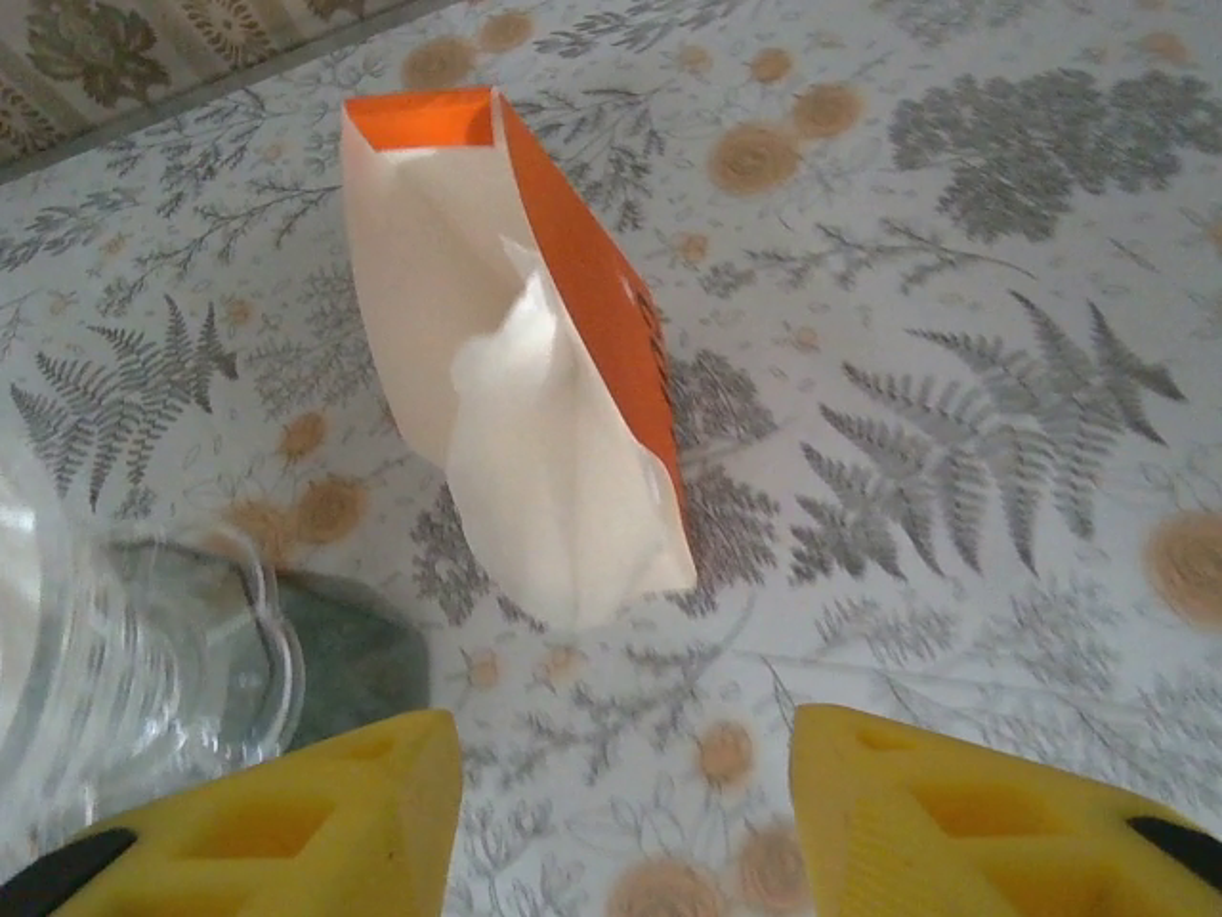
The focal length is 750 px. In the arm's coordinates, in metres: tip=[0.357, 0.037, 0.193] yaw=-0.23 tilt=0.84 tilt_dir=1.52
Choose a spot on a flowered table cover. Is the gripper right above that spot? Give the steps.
Flowered table cover: at (919, 224)
Going straight down, the gripper lands at: (722, 751)
Offset right in the picture: about 0.096 m
Offset up in the picture: about 0.204 m
Picture right, in the arm's axes = (cos(yaw), sin(yaw)) = (cos(-0.23), sin(-0.23)) = (0.974, -0.228)
Picture up, in the arm's axes = (-sin(yaw), cos(yaw)) = (0.228, 0.974)
Move = offset right * picture right + offset up * picture up = 0.096 * (0.974, -0.228) + 0.204 * (0.228, 0.974) = (0.140, 0.177) m
New position = tip + move = (0.357, 0.037) + (0.140, 0.177) = (0.497, 0.214) m
Length of the move = sqrt(0.140^2 + 0.177^2) = 0.226 m
Lined up (within 0.02 m)? 0.226 >= 0.02, so no
